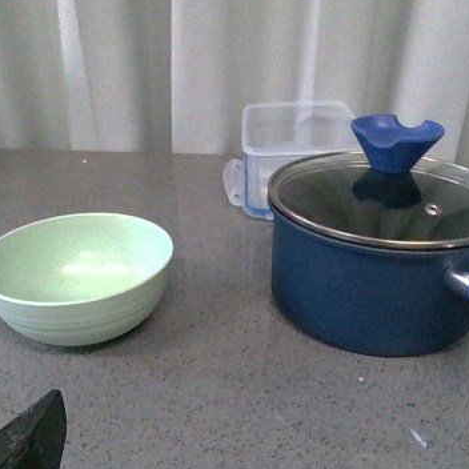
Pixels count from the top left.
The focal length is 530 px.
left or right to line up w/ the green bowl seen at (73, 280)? left
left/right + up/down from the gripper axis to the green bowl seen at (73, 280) 0.13 meters to the left, 0.14 meters down
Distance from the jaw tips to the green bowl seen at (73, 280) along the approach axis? about 0.29 meters
